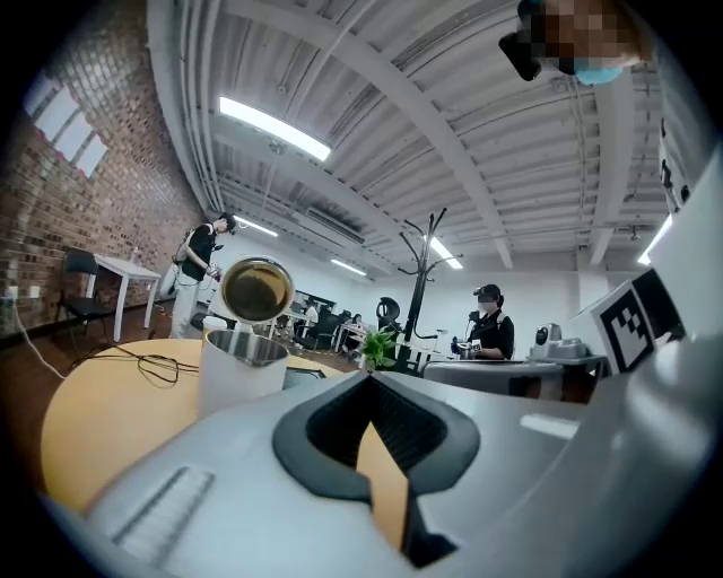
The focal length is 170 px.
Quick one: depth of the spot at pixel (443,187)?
It's about 2.03 metres away.
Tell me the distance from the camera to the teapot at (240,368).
Somewhere near 0.16 metres.
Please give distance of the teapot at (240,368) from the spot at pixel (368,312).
It comes to 4.72 metres.
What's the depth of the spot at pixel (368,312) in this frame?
Close to 4.83 metres.
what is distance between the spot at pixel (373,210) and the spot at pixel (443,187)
Roughly 1.17 metres.
